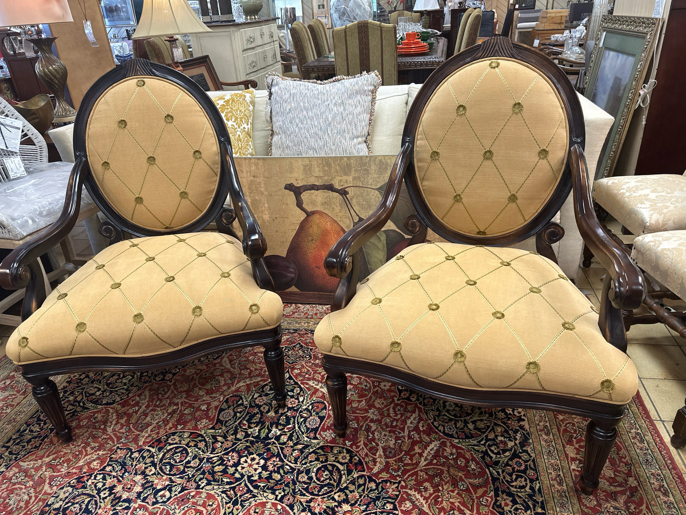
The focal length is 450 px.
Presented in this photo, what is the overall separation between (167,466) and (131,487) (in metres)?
0.10

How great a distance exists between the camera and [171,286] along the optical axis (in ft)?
4.28

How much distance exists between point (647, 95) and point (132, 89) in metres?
2.28

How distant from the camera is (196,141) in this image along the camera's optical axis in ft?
5.05

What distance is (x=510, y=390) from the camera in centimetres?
104

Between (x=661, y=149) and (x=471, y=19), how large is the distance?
2192 millimetres

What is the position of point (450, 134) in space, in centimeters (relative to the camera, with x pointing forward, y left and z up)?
(137, -33, 37)

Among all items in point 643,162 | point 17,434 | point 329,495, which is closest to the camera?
point 329,495

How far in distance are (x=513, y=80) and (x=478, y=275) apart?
1.90 ft

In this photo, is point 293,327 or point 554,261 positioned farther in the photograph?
point 293,327

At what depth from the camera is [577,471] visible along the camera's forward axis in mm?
1238

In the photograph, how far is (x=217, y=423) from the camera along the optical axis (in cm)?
146

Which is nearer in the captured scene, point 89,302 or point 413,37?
point 89,302

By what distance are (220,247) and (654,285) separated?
1.60 m

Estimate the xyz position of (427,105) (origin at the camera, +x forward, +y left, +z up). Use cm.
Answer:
(140, -26, 47)

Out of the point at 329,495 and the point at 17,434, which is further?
the point at 17,434

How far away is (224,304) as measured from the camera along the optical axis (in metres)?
1.27

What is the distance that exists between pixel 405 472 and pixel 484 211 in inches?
31.7

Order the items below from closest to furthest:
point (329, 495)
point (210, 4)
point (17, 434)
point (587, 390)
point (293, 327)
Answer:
1. point (587, 390)
2. point (329, 495)
3. point (17, 434)
4. point (293, 327)
5. point (210, 4)

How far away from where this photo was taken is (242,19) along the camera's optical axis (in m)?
5.02

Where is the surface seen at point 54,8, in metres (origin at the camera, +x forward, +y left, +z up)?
(2.21, 1.41, 1.21)

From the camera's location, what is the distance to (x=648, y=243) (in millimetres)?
1432

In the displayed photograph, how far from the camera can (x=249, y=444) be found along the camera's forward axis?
4.51 feet
